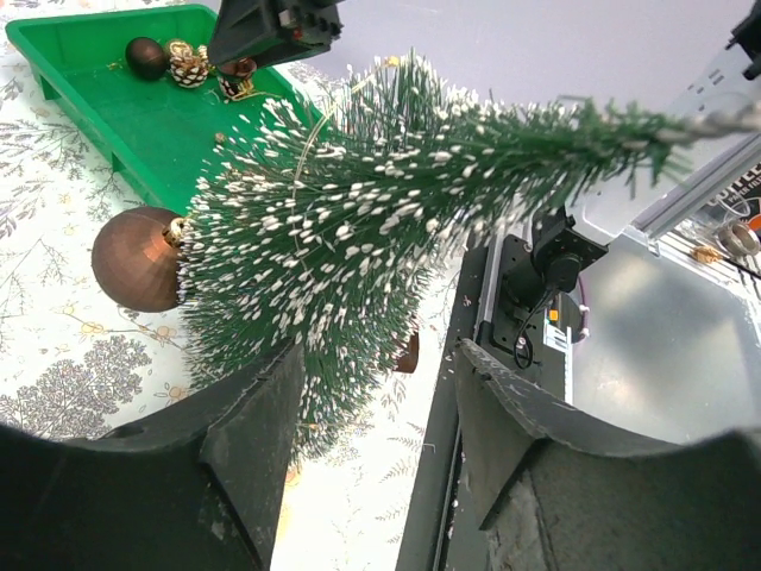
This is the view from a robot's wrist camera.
If I push the pinecone at <188, 71> from its right side, will it move away from the centre or toward the centre of the photo?
Answer: away from the centre
Which way should I slide the crop box to centre the pinecone at <188, 71>, left or right?
Answer: left
